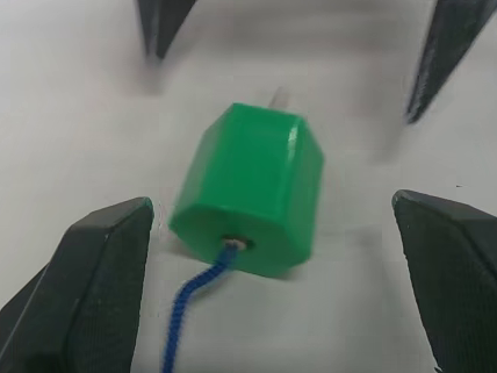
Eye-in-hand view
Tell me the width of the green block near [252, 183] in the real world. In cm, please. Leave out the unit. 2.9
